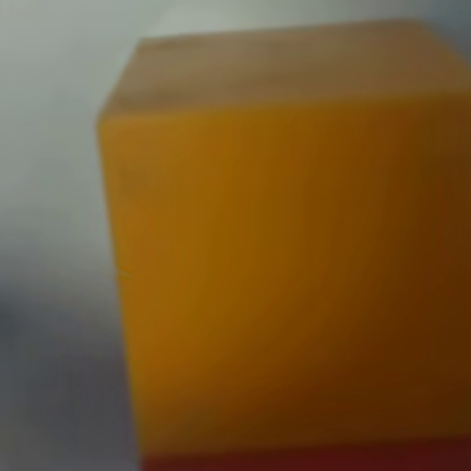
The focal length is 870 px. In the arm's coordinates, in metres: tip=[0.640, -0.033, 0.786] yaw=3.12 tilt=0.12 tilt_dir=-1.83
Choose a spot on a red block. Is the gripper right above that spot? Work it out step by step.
Red block: at (434, 468)
Where the gripper would land: (245, 372)
Offset right in the picture: about 0.020 m
Offset up in the picture: about -0.003 m
Picture right, in the arm's axes = (cos(yaw), sin(yaw)) = (cos(3.12), sin(3.12)) = (-1.000, 0.022)
Picture up, in the arm's axes = (-sin(yaw), cos(yaw)) = (-0.022, -1.000)
Move = offset right * picture right + offset up * picture up = 0.020 * (-1.000, 0.022) + (-0.003) * (-0.022, -1.000) = (-0.020, 0.003) m
Goal = tip + move = (0.640, -0.033) + (-0.020, 0.003) = (0.620, -0.030) m
Length of the move = sqrt((-0.020)^2 + 0.003^2) = 0.02022 m
Lined up (within 0.02 m)? 0.02022 >= 0.02, so no
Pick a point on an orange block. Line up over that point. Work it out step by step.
Orange block: at (300, 173)
Where the gripper would land: (245, 372)
Offset right in the picture: about 0.003 m
Offset up in the picture: about 0.034 m
Picture right, in the arm's axes = (cos(yaw), sin(yaw)) = (cos(3.12), sin(3.12)) = (-1.000, 0.022)
Picture up, in the arm's axes = (-sin(yaw), cos(yaw)) = (-0.022, -1.000)
Move = offset right * picture right + offset up * picture up = 0.003 * (-1.000, 0.022) + 0.034 * (-0.022, -1.000) = (-0.004, -0.034) m
Goal = tip + move = (0.640, -0.033) + (-0.004, -0.034) = (0.636, -0.067) m
Length of the move = sqrt((-0.004)^2 + (-0.034)^2) = 0.034 m
Already lined up (within 0.02 m)? 0.034 >= 0.02, so no
